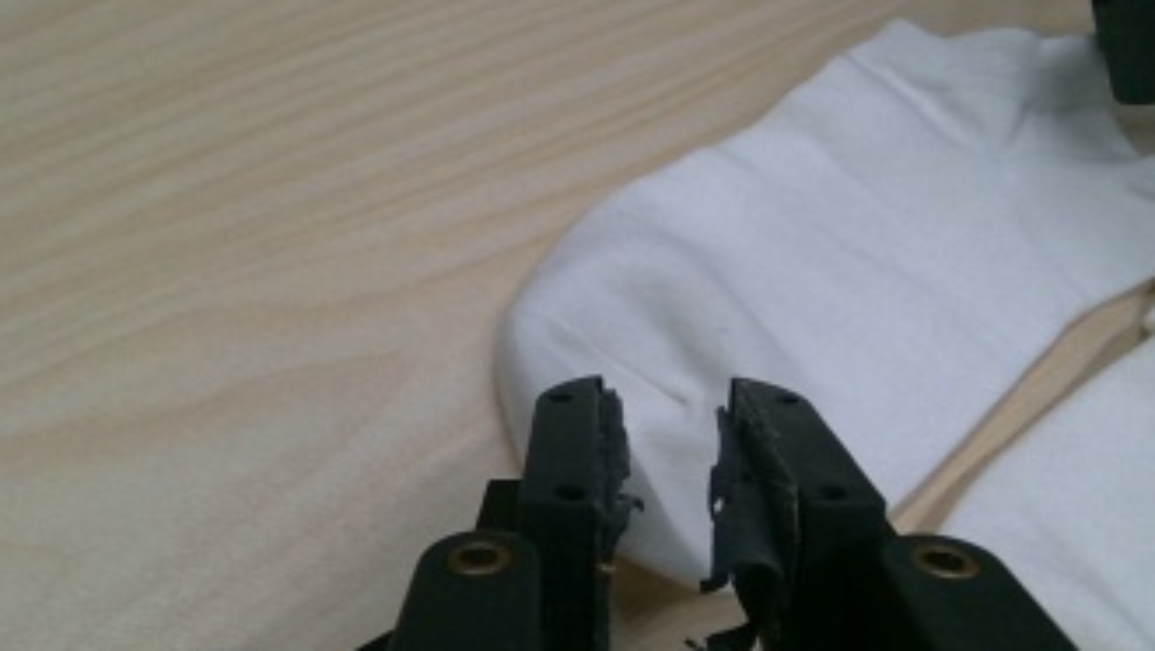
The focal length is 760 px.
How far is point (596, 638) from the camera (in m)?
0.075
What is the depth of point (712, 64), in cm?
18.9
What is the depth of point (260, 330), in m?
0.131
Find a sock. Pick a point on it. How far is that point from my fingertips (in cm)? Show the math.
Where the fingertips would meet: pixel (666, 456), depth ≈ 11.4 cm
Sock: pixel (862, 257), depth ≈ 16.4 cm
Ahead = object depth − fingertip depth = 16.4 − 11.4 = 5.0 cm
Right of the fingertips ≈ 4.7 cm
Down from the fingertips ≈ -4.0 cm
Straight-line distance = √(ahead² + right² + down²) = √(5.0² + 4.7² + (-4.0)²) = 7.9 cm
